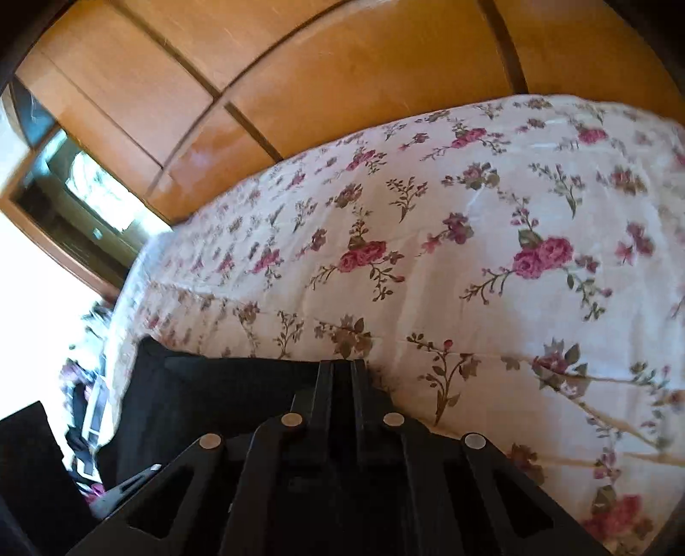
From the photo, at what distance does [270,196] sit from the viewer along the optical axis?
29.7 centimetres

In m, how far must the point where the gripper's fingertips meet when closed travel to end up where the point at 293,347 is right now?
0.034

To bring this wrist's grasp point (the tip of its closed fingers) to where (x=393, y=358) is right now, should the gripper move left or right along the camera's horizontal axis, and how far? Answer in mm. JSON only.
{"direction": "right", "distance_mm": 21}

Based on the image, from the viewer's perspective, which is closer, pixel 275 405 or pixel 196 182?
pixel 275 405

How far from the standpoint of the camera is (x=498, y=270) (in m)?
0.097

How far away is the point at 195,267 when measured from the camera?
1.105 ft

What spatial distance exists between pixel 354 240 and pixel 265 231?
126mm

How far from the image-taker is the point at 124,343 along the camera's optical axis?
42.5cm

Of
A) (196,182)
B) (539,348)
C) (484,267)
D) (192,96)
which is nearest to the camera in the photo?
(539,348)

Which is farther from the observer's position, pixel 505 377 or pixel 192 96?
pixel 192 96

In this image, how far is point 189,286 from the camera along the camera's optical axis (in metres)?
0.315

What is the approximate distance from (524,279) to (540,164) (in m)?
0.083

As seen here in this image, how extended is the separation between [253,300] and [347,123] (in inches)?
10.28

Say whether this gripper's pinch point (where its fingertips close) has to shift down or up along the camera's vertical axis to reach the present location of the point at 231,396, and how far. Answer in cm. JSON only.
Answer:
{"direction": "down", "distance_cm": 2.1}

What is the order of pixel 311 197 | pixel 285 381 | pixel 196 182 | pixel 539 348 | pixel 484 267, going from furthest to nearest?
1. pixel 196 182
2. pixel 311 197
3. pixel 285 381
4. pixel 484 267
5. pixel 539 348

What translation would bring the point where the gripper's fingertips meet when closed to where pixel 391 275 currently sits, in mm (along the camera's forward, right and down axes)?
(2, 25, -48)

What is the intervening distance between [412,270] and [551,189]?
9.1 centimetres

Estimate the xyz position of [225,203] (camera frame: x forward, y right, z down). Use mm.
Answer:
(410, -201, -166)

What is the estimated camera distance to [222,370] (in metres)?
0.148

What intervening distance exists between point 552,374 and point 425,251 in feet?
0.274

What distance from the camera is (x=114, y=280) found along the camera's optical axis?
238.4 centimetres

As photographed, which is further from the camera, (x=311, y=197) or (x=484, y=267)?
(x=311, y=197)

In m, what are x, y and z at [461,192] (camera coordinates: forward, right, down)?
(0.130, 0.069, -0.060)

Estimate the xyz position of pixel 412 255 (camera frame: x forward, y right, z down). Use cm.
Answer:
(12.9, 3.7, -2.2)

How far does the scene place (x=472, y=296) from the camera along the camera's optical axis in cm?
10.0

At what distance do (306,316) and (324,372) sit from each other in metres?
0.054

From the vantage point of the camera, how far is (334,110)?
0.914ft
